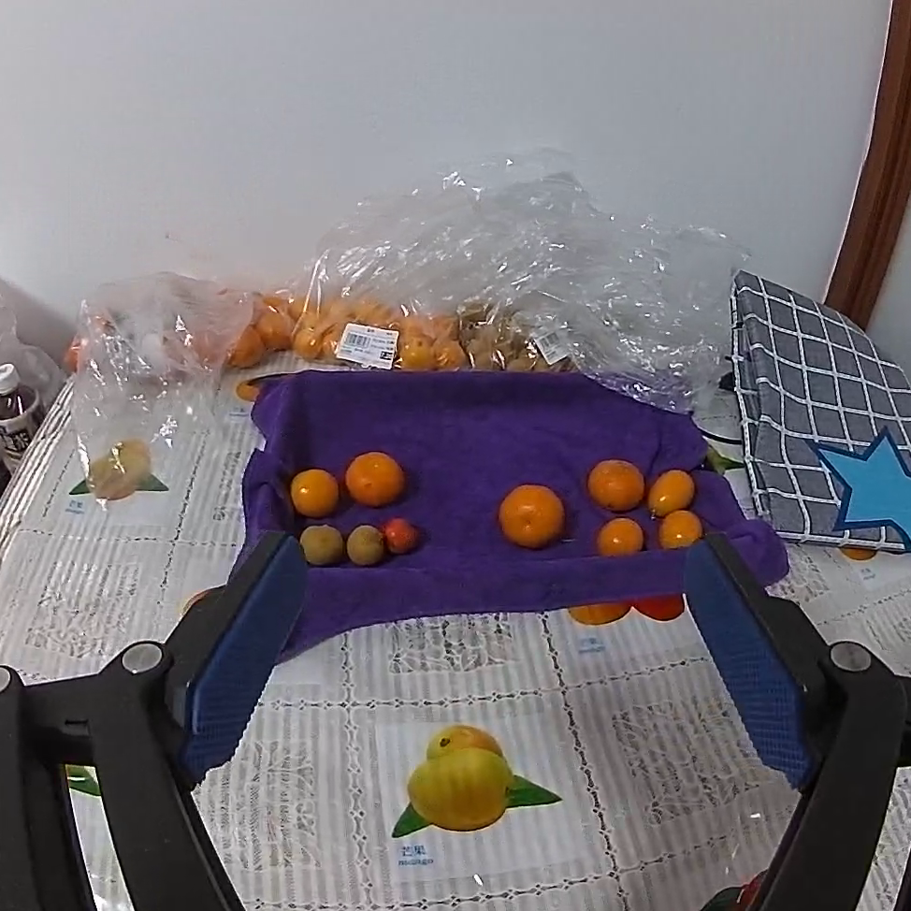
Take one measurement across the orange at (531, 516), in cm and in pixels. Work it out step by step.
True size ≈ 4.4 cm
Opposite edges: (498, 516), (564, 516)
Size in pixels = 564 - 498 = 66 px
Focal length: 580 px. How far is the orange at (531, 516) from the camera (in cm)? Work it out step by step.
Distance from the camera = focal length · true size / size in pixels = 580 · 4.4 / 66 = 38.7 cm
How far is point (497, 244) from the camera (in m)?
0.56
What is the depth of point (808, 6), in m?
0.51
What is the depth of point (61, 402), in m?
0.45
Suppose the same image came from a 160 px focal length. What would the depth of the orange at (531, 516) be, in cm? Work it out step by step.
Distance from the camera = focal length · true size / size in pixels = 160 · 4.4 / 66 = 10.7 cm
